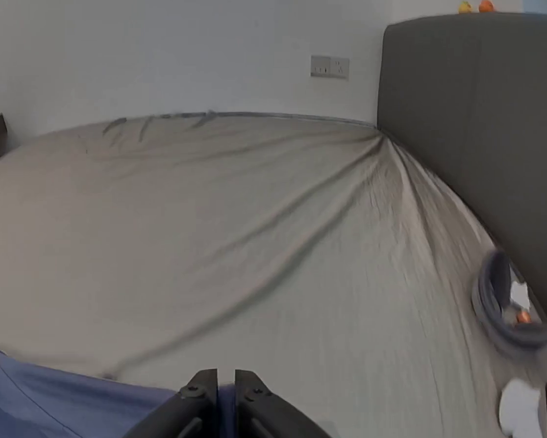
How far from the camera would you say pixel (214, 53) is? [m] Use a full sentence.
The range from the camera to pixel (214, 53) is 1.138 m.
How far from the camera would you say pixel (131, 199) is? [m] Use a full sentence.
The range from the camera to pixel (131, 199) is 0.560 m.
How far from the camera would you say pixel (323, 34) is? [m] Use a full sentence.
The range from the camera to pixel (323, 34) is 1.091 m.
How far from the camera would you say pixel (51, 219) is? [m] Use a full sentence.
The range from the camera to pixel (51, 219) is 0.491 m.
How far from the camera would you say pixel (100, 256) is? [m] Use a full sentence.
The range from the camera to pixel (100, 256) is 0.400 m.
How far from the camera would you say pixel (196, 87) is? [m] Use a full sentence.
The range from the camera to pixel (196, 87) is 1.224 m.
